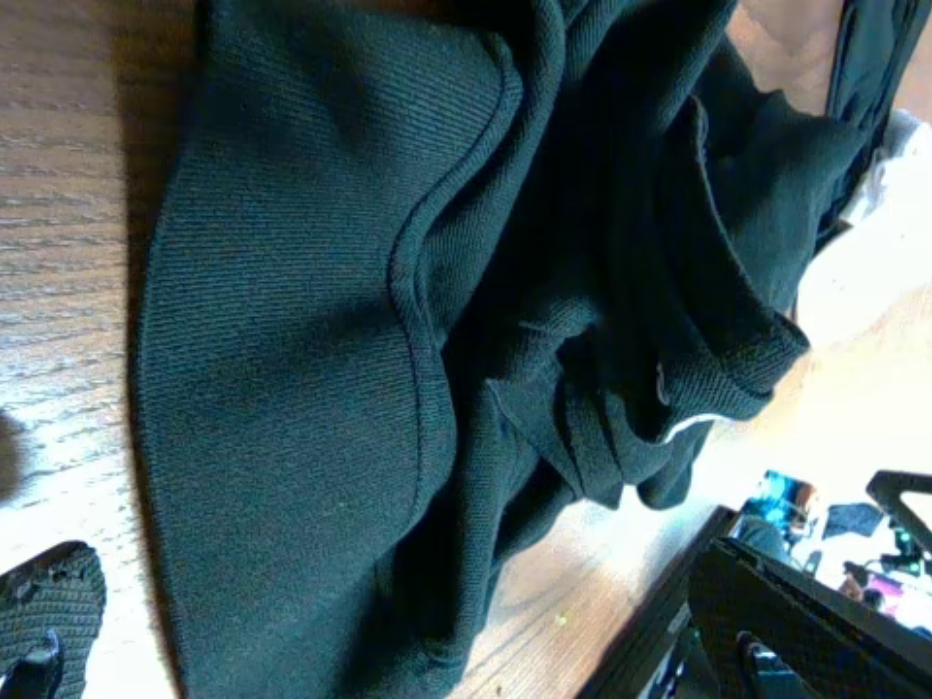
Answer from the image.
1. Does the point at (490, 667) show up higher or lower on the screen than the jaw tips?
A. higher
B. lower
B.
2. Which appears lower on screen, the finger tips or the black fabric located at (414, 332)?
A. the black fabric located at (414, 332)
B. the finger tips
B.
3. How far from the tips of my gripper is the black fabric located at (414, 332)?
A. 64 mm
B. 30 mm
A.
